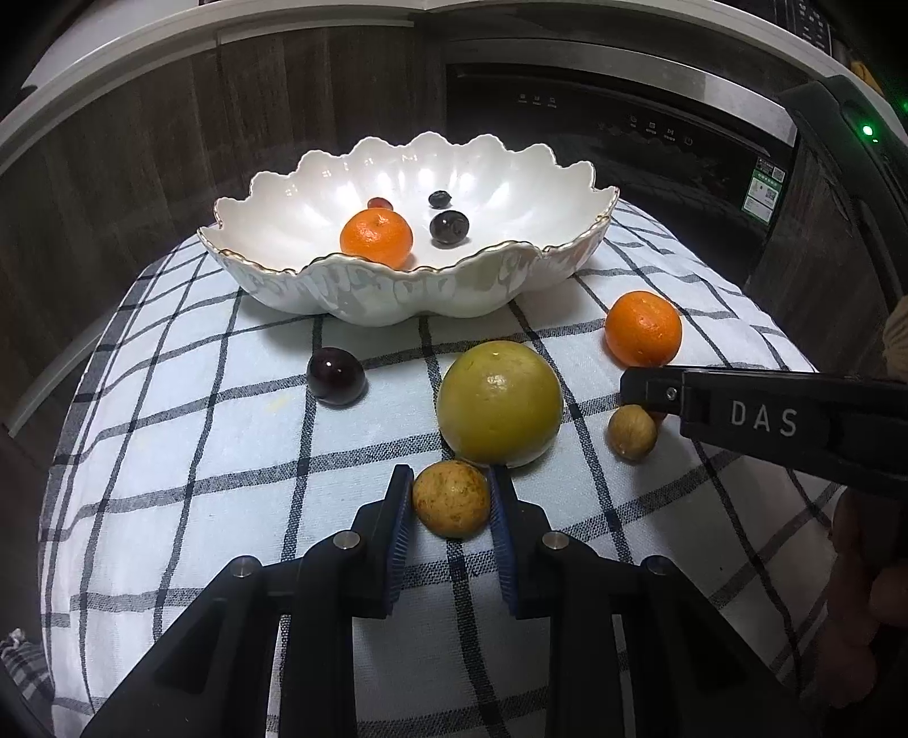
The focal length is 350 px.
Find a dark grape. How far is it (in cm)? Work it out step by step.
Position in the image: (335, 377)
Edge pixels: (336, 348), (336, 405)
Size in the image = 405 − 348 = 57 px
Physical size ≈ 2.6 cm
Distance from the camera = focal length × physical size ÷ size in the image = 350 × 2.6 ÷ 57 = 16.0 cm
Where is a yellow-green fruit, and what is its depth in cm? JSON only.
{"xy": [499, 395], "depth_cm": 11.2}
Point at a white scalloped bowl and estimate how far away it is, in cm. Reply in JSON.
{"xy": [537, 216], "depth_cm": 25.5}
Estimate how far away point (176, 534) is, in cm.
10.7
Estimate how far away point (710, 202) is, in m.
0.323
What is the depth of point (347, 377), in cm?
15.1
